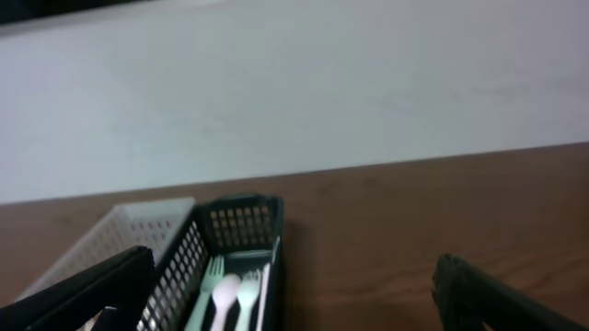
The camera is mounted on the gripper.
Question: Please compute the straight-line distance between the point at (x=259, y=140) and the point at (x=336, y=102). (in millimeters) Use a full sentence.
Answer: A straight line from the point at (x=259, y=140) to the point at (x=336, y=102) would be 174 mm long.

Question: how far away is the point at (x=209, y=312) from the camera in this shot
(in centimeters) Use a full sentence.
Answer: The point at (x=209, y=312) has a depth from the camera of 32.5 cm.

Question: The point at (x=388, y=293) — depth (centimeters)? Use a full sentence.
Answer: From the lens, the point at (x=388, y=293) is about 32.6 cm away.

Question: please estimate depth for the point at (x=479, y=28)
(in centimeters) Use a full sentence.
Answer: From the viewpoint of this photo, the point at (x=479, y=28) is 52.0 cm away.

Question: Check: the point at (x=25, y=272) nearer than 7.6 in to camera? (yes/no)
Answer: no

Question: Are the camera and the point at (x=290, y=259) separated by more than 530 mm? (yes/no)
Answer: no

